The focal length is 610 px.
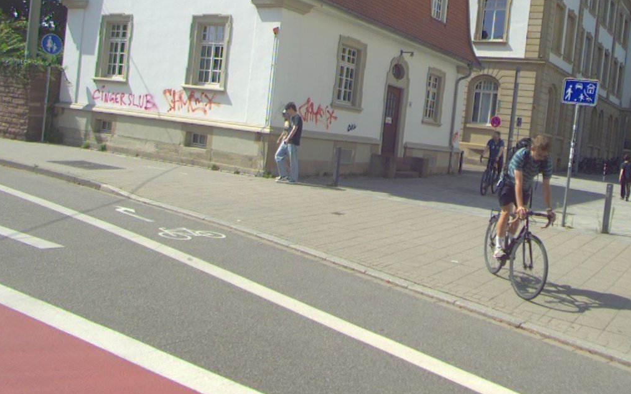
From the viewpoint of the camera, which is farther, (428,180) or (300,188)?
(428,180)

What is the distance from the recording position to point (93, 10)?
1928 cm

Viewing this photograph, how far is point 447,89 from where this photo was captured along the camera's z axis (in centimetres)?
2264

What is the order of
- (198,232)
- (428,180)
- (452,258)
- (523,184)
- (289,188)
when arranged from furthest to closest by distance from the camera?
(428,180) → (289,188) → (198,232) → (452,258) → (523,184)

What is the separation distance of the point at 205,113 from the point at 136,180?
3909mm

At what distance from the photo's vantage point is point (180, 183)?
13369 millimetres

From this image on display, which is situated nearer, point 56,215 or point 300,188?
point 56,215

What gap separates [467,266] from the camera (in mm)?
7823

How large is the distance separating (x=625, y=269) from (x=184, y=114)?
1218cm

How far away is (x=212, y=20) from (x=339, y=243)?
9747mm

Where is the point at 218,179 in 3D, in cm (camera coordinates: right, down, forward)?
(-215, -40, 1430)

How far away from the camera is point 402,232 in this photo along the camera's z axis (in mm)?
9767

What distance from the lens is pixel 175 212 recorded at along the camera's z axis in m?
10.4

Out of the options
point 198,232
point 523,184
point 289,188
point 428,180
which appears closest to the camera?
point 523,184

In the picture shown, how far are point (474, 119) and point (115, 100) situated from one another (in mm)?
22265

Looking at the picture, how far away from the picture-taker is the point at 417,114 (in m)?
21.0

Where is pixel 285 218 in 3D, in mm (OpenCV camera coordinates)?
(-470, 330, 10217)

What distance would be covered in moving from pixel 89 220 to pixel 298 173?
20.9 feet

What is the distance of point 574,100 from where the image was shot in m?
11.2

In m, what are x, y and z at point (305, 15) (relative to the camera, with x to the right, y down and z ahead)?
(-0.23, -4.48, 15.62)

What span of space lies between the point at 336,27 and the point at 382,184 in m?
4.34

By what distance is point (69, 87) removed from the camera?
65.4 feet

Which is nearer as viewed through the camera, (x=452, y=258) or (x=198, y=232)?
(x=452, y=258)
